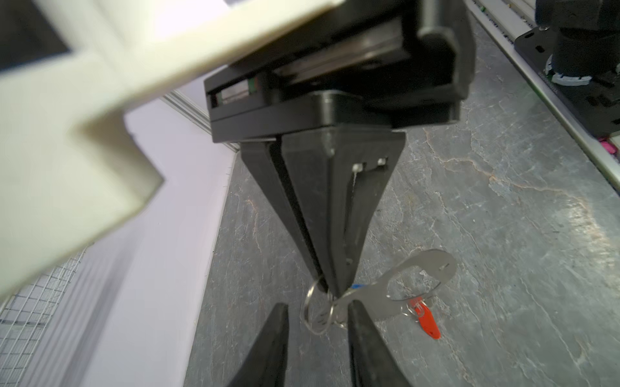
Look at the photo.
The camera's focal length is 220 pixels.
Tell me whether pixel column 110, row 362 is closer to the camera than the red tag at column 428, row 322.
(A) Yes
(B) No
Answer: B
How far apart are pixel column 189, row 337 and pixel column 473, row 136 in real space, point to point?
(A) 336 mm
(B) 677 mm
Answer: B
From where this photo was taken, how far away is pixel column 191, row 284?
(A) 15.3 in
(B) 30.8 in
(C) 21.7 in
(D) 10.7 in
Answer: C
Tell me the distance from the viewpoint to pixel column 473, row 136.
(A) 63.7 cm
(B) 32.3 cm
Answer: B
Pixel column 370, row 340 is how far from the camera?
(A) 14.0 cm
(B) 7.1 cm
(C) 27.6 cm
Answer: B
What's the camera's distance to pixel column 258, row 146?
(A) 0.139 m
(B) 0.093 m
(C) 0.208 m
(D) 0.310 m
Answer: B
